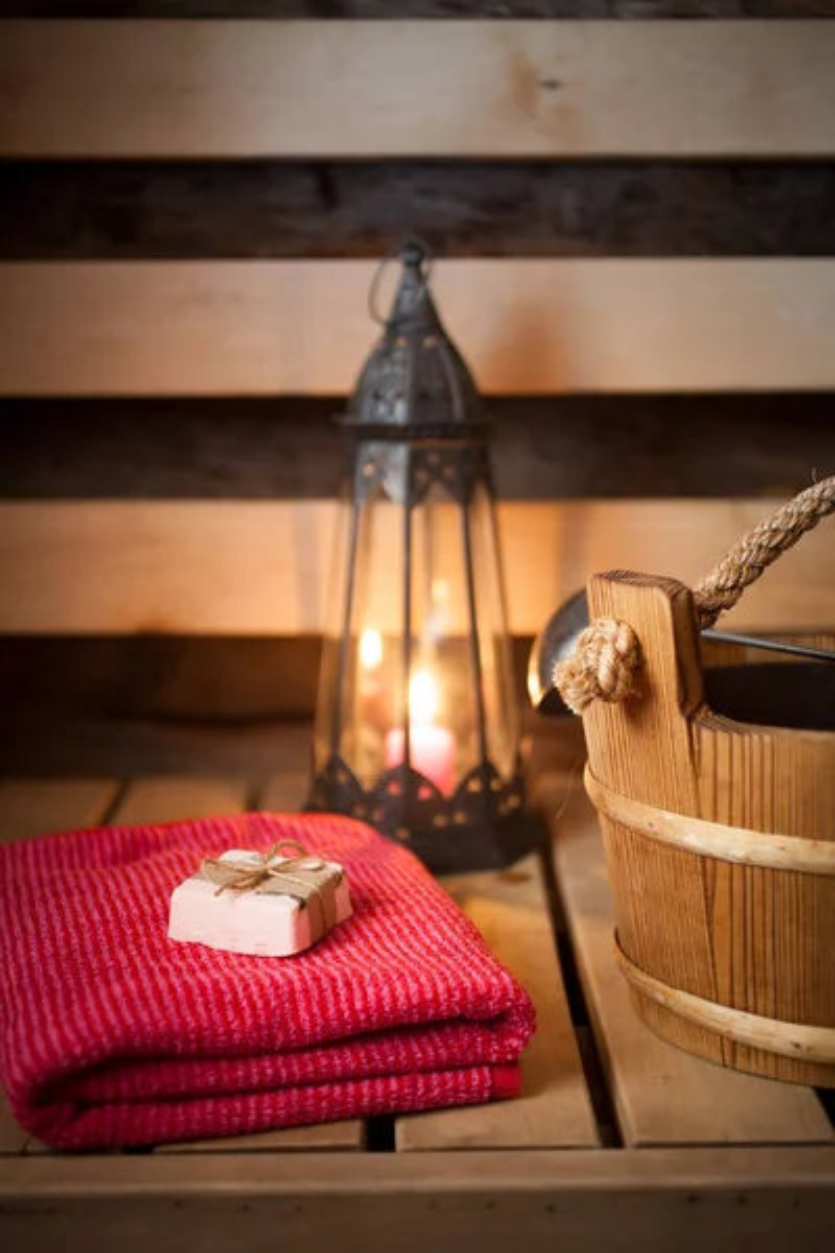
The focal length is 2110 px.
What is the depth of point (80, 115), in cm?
136.1
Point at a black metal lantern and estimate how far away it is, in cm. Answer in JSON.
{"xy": [422, 608], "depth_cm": 133.3}
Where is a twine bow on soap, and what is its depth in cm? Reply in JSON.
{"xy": [261, 869], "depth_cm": 106.2}
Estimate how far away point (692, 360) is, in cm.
137.9
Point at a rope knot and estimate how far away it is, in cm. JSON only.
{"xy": [600, 665], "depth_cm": 98.5}
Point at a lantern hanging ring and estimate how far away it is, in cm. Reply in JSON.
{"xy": [403, 255], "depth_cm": 125.0}
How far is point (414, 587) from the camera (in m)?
1.331
